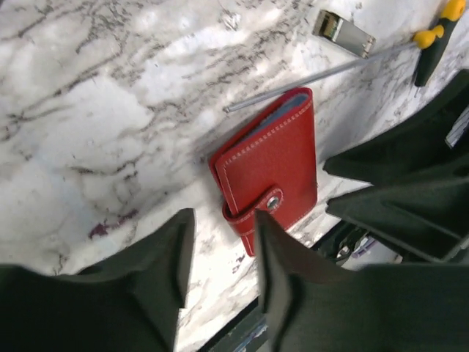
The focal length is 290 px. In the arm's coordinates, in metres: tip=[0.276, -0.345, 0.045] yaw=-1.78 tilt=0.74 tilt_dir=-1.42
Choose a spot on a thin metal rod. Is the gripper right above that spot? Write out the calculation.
Thin metal rod: at (357, 62)
Where the gripper would land: (193, 190)
Gap right in the image: about 0.144 m
Gap up in the image: about 0.049 m
Image right, in the arm's axes = (cos(yaw), sin(yaw)) = (cos(-1.78), sin(-1.78)) = (-0.208, -0.978)
Image up, in the arm's axes = (-sin(yaw), cos(yaw)) = (0.978, -0.208)
Move = gap right * image right + gap up * image up = 0.144 * (-0.208, -0.978) + 0.049 * (0.978, -0.208) = (0.018, -0.151) m
Goal = tip + move = (0.276, -0.345) + (0.018, -0.151) = (0.294, -0.496) m
Distance to move = sqrt(0.018^2 + (-0.151)^2) = 0.152 m
Lined up (within 0.02 m)? 0.152 >= 0.02, so no
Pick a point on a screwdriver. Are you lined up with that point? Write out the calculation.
Screwdriver: at (432, 40)
Where the gripper would land: (193, 190)
Gap right in the image: about 0.235 m
Gap up in the image: about 0.055 m
Image right, in the arm's axes = (cos(yaw), sin(yaw)) = (cos(-1.78), sin(-1.78)) = (-0.208, -0.978)
Image up, in the arm's axes = (-sin(yaw), cos(yaw)) = (0.978, -0.208)
Move = gap right * image right + gap up * image up = 0.235 * (-0.208, -0.978) + 0.055 * (0.978, -0.208) = (0.005, -0.241) m
Goal = tip + move = (0.276, -0.345) + (0.005, -0.241) = (0.281, -0.586) m
Distance to move = sqrt(0.005^2 + (-0.241)^2) = 0.241 m
Lined up (within 0.02 m)? 0.241 >= 0.02, so no
